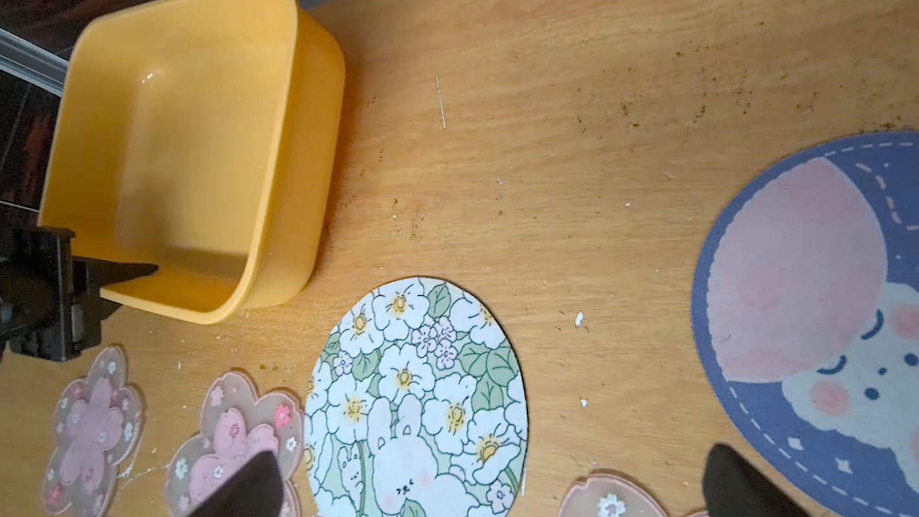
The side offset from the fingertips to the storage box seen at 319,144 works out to 0.124 m left.
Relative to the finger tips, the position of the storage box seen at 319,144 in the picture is higher.
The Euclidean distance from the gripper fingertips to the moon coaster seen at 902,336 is 0.227 m.
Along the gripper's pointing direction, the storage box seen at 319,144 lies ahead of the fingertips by 0.262 m.
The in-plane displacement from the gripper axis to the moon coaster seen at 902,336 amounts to 0.199 m right and 0.046 m down.
